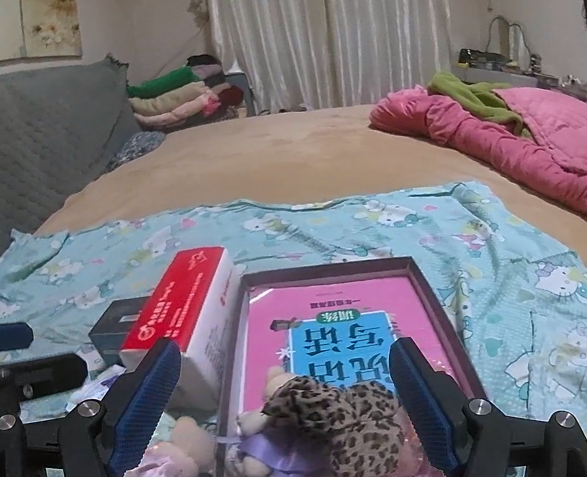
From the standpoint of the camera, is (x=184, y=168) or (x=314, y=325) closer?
(x=314, y=325)

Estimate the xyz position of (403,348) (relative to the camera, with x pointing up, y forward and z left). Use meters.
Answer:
(-0.038, 0.104, -0.039)

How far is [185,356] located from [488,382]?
283 mm

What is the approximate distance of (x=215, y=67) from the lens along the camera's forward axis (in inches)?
90.77

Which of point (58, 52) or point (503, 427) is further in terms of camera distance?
point (58, 52)

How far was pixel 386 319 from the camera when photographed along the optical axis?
352 mm

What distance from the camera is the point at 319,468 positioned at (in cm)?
18.9

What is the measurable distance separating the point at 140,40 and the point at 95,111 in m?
1.545

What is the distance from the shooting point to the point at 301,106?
2.714 metres

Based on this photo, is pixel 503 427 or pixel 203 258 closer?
pixel 503 427

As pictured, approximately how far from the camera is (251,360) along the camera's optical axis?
1.049 ft

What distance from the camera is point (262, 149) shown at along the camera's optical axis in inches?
42.82

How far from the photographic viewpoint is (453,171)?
740mm

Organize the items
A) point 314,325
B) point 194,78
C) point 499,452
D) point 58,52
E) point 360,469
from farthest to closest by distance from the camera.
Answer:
point 194,78 → point 58,52 → point 314,325 → point 360,469 → point 499,452

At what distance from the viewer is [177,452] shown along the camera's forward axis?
0.206 metres

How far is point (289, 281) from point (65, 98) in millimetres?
1365

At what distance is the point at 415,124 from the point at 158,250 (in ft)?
2.933

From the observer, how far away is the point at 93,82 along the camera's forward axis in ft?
4.277

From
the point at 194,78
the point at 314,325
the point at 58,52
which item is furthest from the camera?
the point at 194,78

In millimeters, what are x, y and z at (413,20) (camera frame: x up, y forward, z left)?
(2075, 2381, -1132)

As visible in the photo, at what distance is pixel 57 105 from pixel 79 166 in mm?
303

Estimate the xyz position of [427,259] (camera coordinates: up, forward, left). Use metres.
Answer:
(-0.030, 0.447, -0.198)

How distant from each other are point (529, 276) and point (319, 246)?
0.330m
